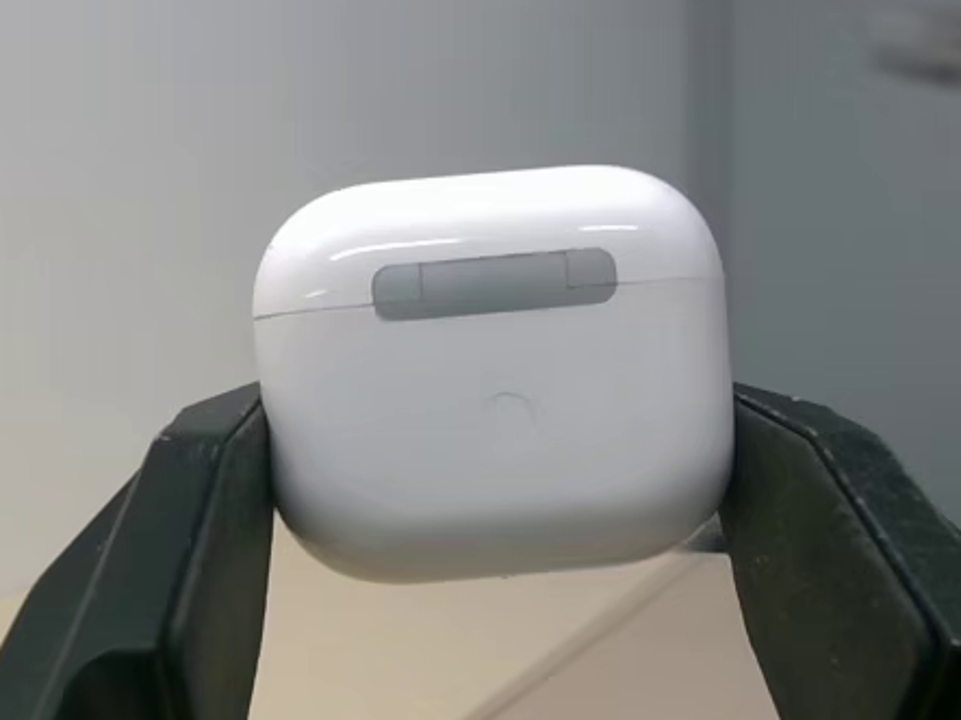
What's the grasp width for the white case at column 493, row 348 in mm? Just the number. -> 48
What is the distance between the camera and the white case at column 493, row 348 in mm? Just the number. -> 88
